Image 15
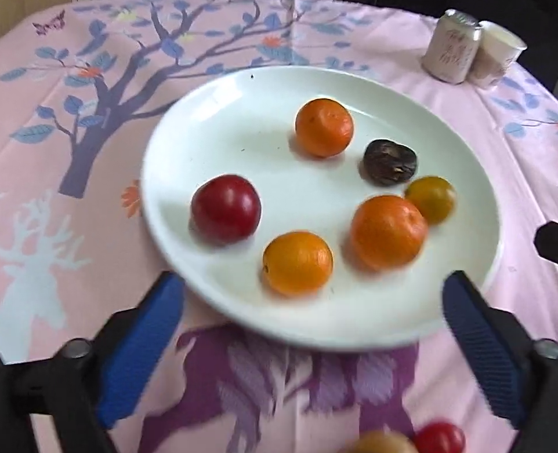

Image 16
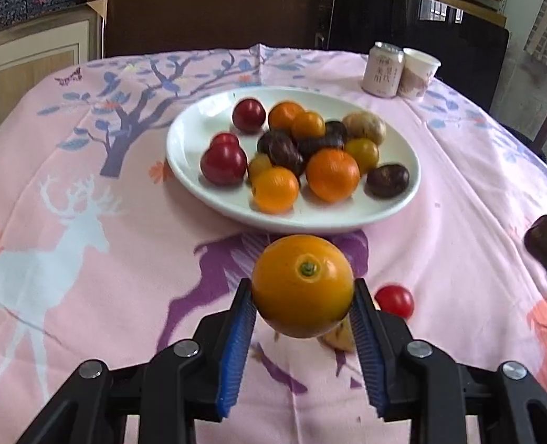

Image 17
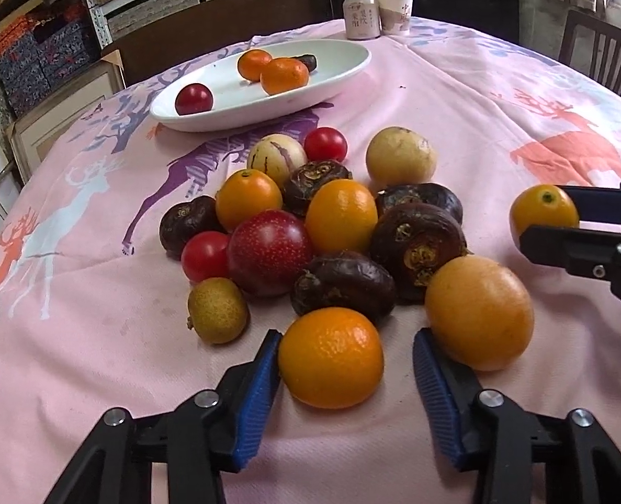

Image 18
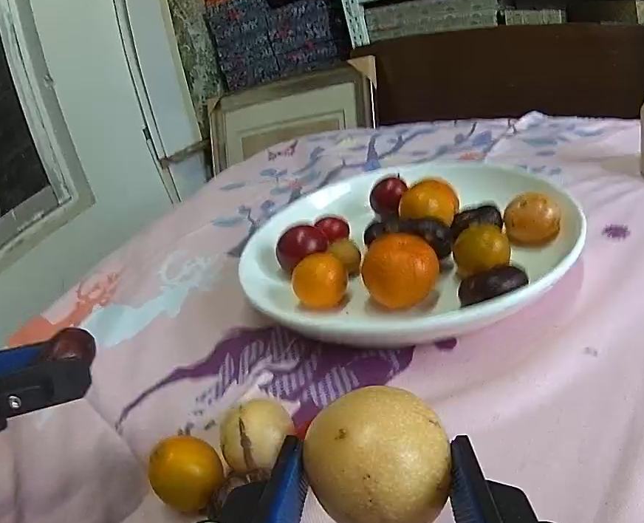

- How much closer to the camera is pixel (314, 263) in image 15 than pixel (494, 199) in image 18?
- 18.7 cm.
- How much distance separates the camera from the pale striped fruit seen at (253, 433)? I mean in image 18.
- 19.8 cm.
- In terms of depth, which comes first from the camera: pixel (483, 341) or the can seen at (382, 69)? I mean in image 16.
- Pixel (483, 341).
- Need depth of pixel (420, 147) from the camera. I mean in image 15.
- 28.7 cm.
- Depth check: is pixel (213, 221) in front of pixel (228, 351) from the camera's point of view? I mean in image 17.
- No.
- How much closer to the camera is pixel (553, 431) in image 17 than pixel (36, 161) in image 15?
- 19.0 cm.
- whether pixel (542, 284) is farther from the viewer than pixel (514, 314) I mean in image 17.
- Yes.
